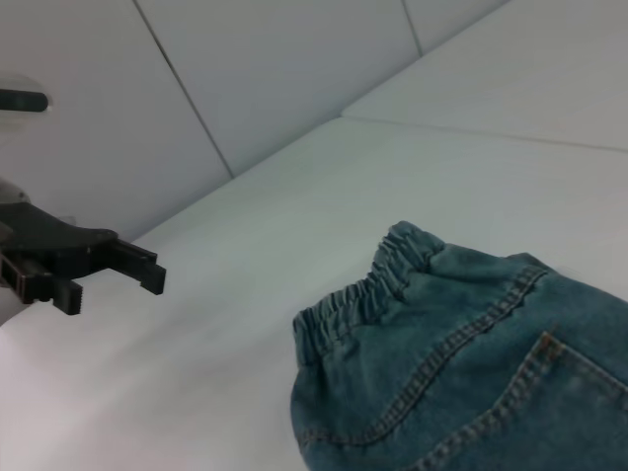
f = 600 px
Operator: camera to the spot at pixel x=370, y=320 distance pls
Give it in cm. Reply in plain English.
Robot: Estimated at 45.5 centimeters.
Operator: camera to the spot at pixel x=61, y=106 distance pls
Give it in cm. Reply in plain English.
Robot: Estimated at 79.6 centimeters.
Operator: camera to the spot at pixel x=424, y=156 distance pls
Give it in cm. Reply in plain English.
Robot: Estimated at 69.0 centimeters.
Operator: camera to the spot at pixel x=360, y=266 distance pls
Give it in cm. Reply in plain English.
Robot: Estimated at 54.8 centimeters.
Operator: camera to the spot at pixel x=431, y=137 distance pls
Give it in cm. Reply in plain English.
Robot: Estimated at 72.6 centimeters.
